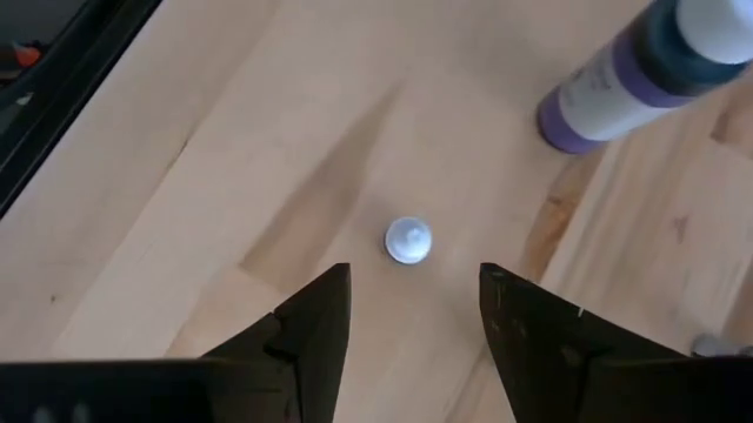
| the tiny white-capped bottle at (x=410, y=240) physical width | 17 mm. |
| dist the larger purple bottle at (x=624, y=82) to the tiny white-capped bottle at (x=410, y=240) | 92 mm. |
